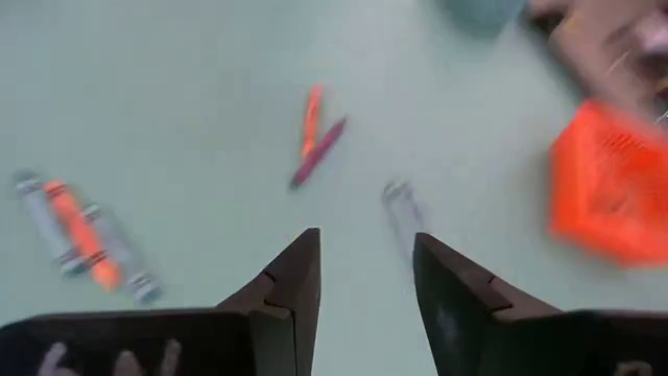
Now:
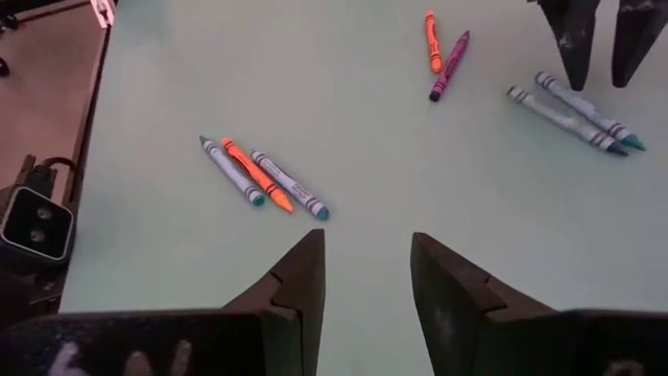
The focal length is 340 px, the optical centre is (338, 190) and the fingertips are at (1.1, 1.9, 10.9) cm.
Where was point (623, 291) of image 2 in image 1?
out of view
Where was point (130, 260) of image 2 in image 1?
out of view
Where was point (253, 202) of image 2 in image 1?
[66, 273]
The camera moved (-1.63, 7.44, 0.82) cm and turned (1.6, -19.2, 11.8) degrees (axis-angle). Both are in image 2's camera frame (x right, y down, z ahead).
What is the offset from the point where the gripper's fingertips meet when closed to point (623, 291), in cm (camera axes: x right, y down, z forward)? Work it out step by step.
Same point in image 1: out of view, so can't triangulate
Depth: about 17.7 cm
Right of the camera: about 15.1 cm
Down from the camera: about 5.4 cm
From the fingertips = (right, down, depth) - fingertips = (15.1, 5.4, 17.7) - (1.1, 1.9, 10.9) = (14.0, 3.5, 6.8) cm
Is that point where the fingertips would close? no
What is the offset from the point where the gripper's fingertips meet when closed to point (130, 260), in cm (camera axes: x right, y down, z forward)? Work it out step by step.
Same point in image 1: out of view, so can't triangulate
Depth: about 23.4 cm
Right of the camera: about -14.5 cm
Down from the camera: about 4.9 cm
From the fingertips = (right, down, depth) - fingertips = (-14.5, 4.9, 23.4) - (1.1, 1.9, 10.9) = (-15.6, 3.0, 12.5) cm
Is that point where the fingertips would close? no
